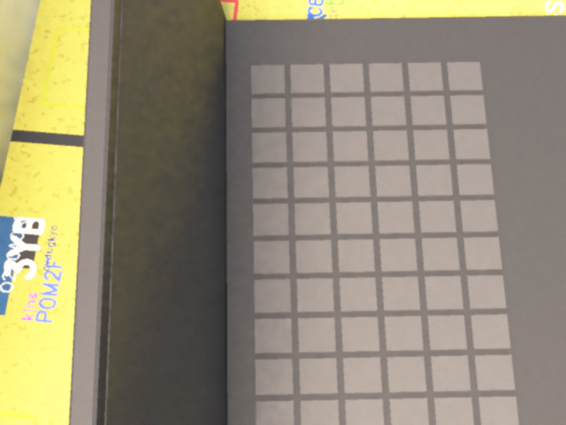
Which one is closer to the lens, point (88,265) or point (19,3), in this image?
point (88,265)
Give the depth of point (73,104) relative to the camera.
661 millimeters
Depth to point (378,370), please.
584 millimeters
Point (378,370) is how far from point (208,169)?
113 millimeters
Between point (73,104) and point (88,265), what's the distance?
279 millimeters
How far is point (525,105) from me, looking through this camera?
648 millimeters
